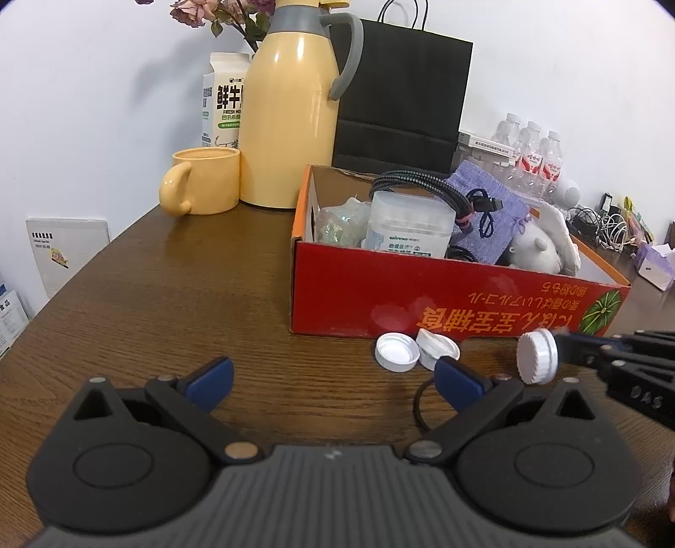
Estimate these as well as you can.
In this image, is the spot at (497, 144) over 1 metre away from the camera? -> no
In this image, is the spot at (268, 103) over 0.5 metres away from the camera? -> no
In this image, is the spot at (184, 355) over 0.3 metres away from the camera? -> no
